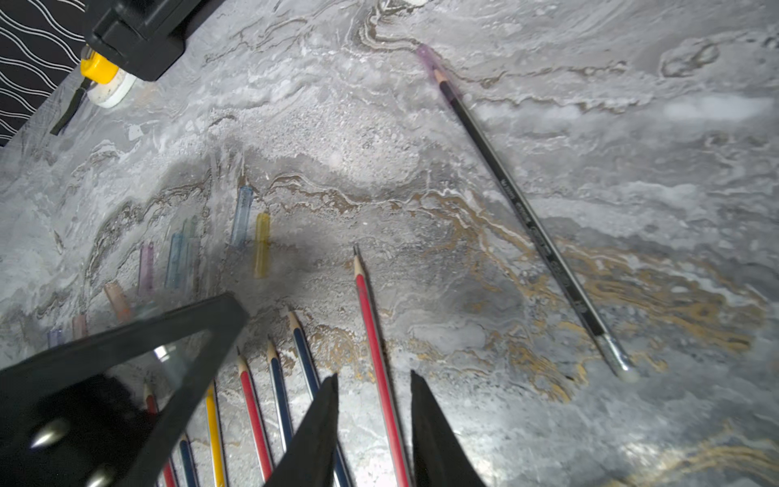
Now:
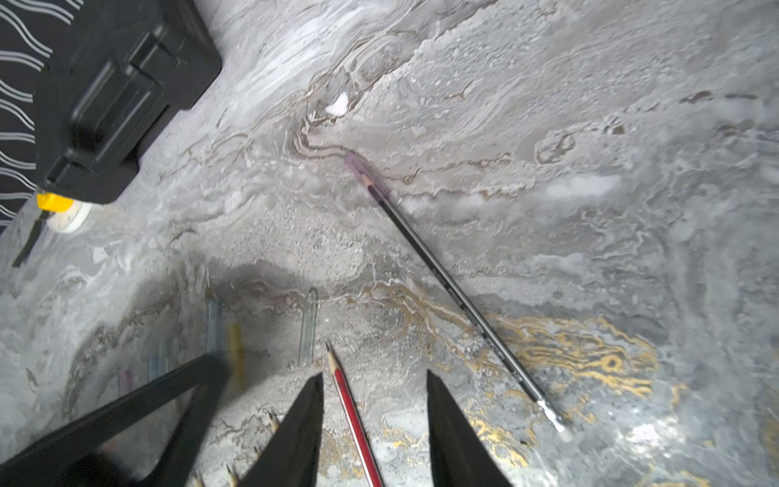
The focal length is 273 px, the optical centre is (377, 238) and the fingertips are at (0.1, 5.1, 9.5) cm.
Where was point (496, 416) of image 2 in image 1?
[542, 346]
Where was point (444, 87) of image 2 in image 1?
out of view
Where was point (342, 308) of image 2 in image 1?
[384, 213]
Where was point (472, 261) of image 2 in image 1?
[550, 181]
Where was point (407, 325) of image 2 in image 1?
[457, 239]
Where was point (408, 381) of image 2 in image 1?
[446, 297]
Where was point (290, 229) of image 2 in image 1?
[339, 125]
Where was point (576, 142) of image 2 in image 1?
[721, 55]
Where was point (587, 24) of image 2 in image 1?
out of view
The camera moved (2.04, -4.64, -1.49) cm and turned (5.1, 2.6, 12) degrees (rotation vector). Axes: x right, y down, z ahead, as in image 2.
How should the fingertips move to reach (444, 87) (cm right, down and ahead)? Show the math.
Match in image 1: out of view, so can't triangulate
Estimated depth: about 19.3 cm
Right of the camera: about 4.8 cm
Down from the camera: about -9.9 cm
From the fingertips = (right, down, depth) - fingertips = (4.8, -9.9, 19.3) - (0.1, 5.1, 9.5) = (4.7, -15.0, 9.8) cm
If I closed now, would that point be between the fingertips? no
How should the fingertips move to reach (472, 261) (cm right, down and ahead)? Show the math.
Match in image 1: (550, 181)
Lens distortion: small
With the camera's turn undone = (550, 181) rotated by (-5.1, -2.6, -12) degrees = (518, 175)
Shift in y = 175 - 261 = -86 px
Pixels from centre = 175 - 238 = -63 px
Depth = (focal length * move down - pixels from centre * move ahead) / shift = (273 * (-4.64) - (-63) * (-1.49)) / (-86) = (-1266.72 - 93.87) / (-86) = -1360.59 / (-86) = 15.8 cm
Right of the camera = (x - centre x) * depth / focal length = (472 - 377) * 15.8 / 273 = 5.5 cm
Down from the camera = (y - centre y) * depth / focal length = (261 - 238) * 15.8 / 273 = 1.3 cm
From the fingertips = (right, down, depth) - fingertips = (5.5, 1.3, 15.8) - (0.1, 5.1, 9.5) = (5.4, -3.8, 6.3) cm
If I closed now, would that point be between the fingertips? no
